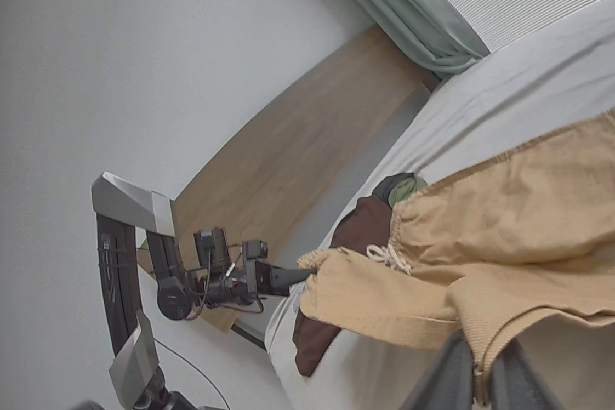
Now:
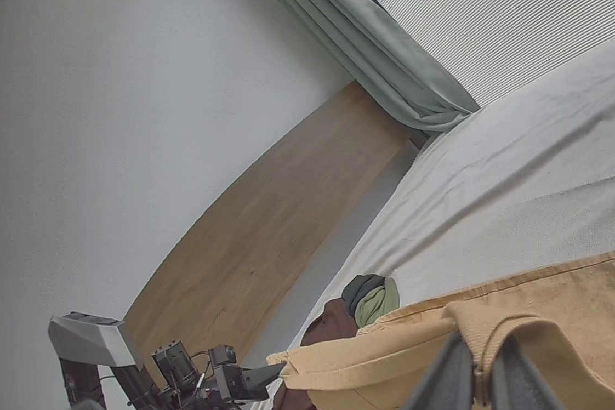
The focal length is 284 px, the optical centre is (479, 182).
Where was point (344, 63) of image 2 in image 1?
[366, 7]
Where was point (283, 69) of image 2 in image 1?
[308, 10]
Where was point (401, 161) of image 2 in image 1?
[415, 100]
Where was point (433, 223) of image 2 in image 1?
[455, 132]
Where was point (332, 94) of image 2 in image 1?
[355, 35]
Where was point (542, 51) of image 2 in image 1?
[550, 2]
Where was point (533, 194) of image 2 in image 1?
[544, 95]
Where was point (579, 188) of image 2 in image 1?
[580, 86]
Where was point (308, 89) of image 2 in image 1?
[332, 29]
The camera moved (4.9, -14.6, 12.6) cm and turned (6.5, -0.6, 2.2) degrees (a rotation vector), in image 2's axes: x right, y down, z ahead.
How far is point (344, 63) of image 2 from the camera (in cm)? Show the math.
Match in image 1: (366, 7)
Lens distortion: too large to triangulate
Depth by eye ≈ 117.2 cm
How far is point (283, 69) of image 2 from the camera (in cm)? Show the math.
Match in image 1: (308, 10)
Lens distortion: too large to triangulate
Depth by eye ≈ 105.2 cm
